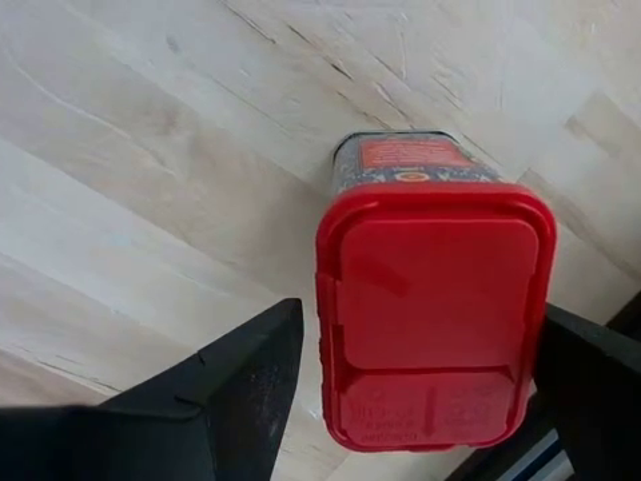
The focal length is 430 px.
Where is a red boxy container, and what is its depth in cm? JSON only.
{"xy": [433, 314], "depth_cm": 8.7}
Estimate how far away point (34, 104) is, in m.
0.145
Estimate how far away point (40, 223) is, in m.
0.162
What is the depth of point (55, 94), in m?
0.144
